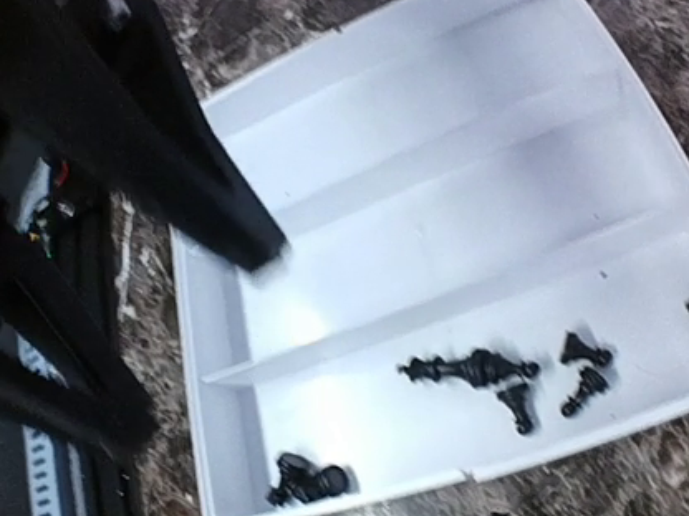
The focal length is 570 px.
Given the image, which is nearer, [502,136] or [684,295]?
[684,295]

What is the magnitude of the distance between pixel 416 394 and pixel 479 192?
0.111m

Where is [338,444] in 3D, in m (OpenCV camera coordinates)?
(-0.003, 0.095, 0.280)

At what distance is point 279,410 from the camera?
302mm

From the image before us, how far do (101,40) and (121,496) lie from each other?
1.061ft

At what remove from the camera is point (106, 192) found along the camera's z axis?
0.451m

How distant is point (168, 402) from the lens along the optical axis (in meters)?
0.345

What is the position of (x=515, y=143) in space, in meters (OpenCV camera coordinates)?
(0.092, -0.063, 0.296)

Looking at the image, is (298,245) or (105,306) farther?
(105,306)

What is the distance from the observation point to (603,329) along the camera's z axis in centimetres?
24.2

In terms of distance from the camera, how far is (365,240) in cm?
31.7

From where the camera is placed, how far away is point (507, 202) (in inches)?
11.27

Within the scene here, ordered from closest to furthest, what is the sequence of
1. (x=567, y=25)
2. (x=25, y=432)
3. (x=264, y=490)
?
(x=264, y=490) < (x=567, y=25) < (x=25, y=432)

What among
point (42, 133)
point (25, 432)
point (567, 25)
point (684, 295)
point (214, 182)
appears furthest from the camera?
point (25, 432)

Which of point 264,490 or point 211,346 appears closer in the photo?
point 264,490

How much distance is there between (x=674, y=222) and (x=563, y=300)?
2.57 inches

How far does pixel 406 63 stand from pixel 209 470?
0.269 meters

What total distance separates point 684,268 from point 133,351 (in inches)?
13.47

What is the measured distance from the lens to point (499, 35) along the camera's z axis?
32.7 cm

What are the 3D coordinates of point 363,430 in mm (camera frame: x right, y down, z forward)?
(10, 87, 276)

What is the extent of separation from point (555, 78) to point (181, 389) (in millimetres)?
294

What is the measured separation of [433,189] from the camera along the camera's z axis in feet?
1.013

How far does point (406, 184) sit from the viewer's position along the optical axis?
12.30 inches
